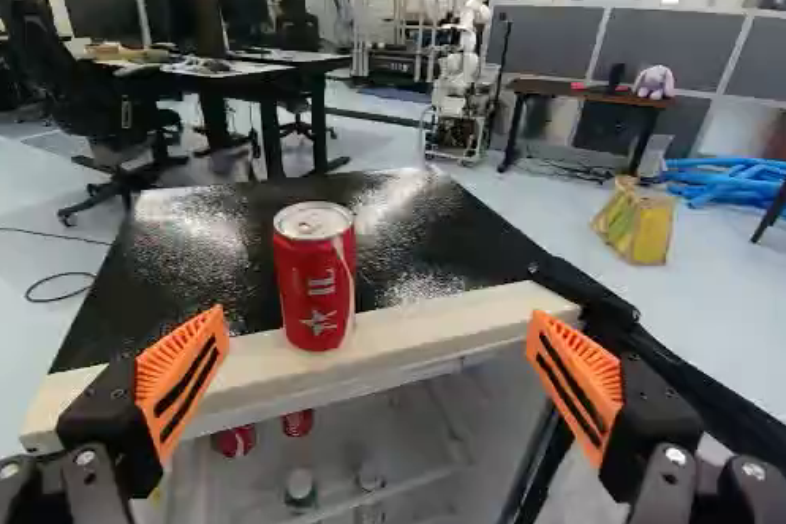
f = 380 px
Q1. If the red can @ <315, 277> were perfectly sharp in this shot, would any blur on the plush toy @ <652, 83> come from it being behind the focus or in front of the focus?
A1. behind the focus

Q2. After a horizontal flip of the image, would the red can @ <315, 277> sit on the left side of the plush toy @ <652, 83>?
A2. no

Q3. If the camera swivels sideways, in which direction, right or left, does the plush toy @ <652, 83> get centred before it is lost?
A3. right

